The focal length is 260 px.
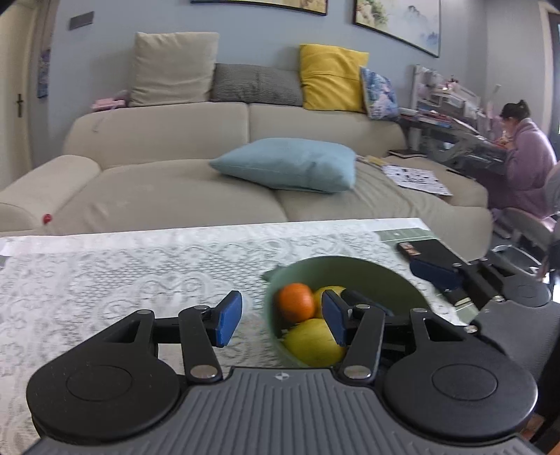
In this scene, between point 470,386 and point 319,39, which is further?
point 319,39

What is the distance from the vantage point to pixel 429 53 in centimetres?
135.9

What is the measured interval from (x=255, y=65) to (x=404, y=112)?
97.3 cm

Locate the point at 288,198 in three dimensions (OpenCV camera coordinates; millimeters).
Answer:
(22, -104, 778)

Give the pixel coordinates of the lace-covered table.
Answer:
[123,266]

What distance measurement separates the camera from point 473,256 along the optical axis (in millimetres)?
943

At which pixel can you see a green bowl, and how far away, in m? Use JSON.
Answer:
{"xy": [368, 270], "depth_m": 0.339}

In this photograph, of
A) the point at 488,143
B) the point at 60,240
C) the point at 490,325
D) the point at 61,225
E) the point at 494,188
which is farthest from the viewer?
the point at 494,188

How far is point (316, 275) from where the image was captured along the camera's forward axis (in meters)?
0.338

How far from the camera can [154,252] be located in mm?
455

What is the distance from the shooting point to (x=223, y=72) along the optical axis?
114.0 centimetres

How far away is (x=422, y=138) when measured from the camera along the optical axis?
4.850 feet

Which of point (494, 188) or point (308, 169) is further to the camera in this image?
point (494, 188)

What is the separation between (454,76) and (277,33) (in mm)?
1406

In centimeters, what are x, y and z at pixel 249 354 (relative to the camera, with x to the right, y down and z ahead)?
(-3.9, 14.4, 28.9)

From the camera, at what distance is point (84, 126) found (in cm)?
94.5

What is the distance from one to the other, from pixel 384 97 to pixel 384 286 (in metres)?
1.391

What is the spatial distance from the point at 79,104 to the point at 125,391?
64.85 inches

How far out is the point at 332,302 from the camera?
0.129 m
